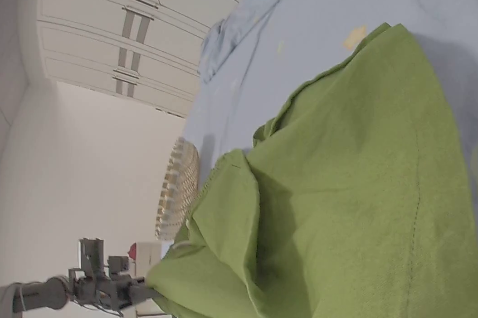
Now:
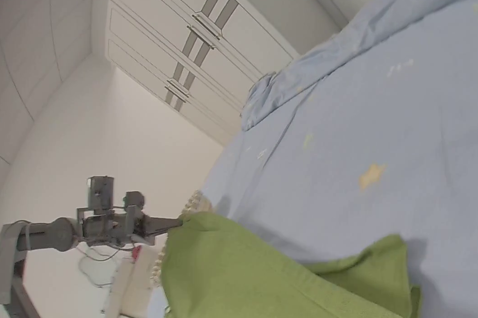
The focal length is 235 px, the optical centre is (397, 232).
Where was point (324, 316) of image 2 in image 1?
[337, 122]
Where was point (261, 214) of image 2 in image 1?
[250, 120]
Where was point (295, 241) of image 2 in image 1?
hidden
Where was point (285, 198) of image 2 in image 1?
[271, 94]
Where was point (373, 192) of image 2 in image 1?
[359, 45]
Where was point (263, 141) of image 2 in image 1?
[231, 76]
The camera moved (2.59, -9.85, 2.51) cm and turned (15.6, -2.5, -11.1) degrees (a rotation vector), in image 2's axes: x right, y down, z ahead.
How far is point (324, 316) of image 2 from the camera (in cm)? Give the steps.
Same point in image 1: (337, 122)
Lens distortion: too large to triangulate
Depth ~ 15.2 cm
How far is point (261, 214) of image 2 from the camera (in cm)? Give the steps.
Same point in image 1: (250, 120)
Lens distortion: too large to triangulate
Depth ~ 34.7 cm
